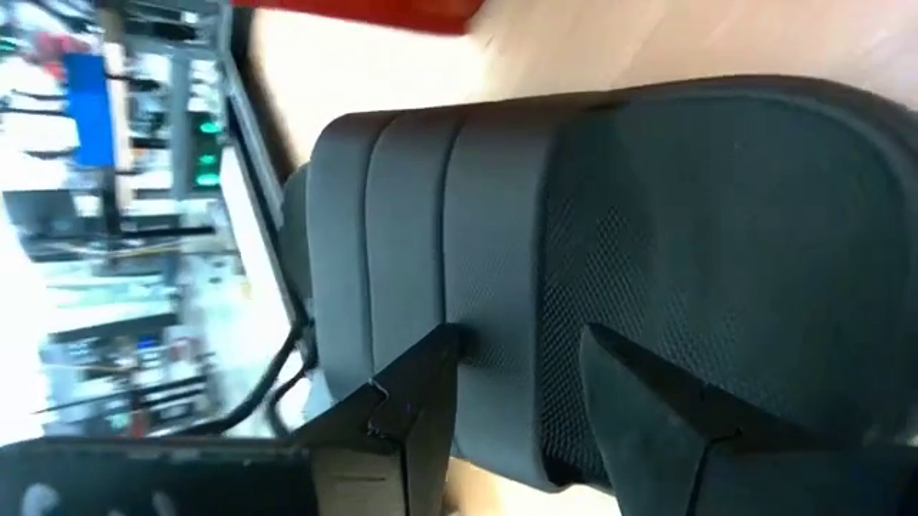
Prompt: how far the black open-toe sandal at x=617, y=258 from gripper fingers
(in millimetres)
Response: 32 millimetres

